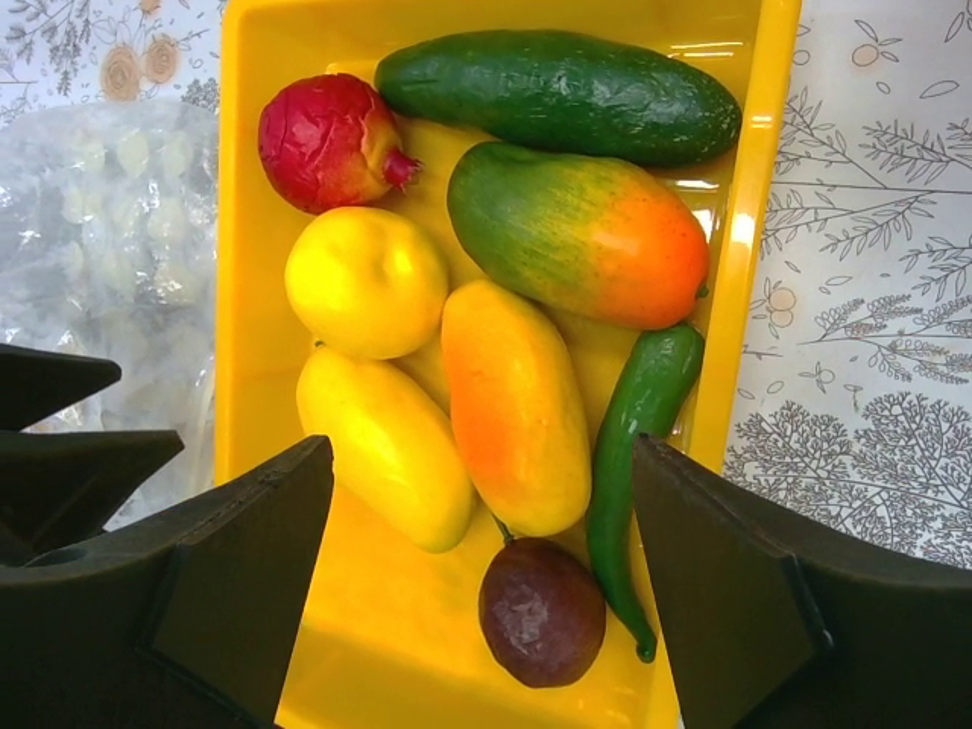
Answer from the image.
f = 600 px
> Is the dark purple fruit at x=541, y=600 broader than 10 centimetres?
No
> For the cucumber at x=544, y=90 to reach the dark purple fruit at x=541, y=600, which vertical direction in the image does it need to move?
Down
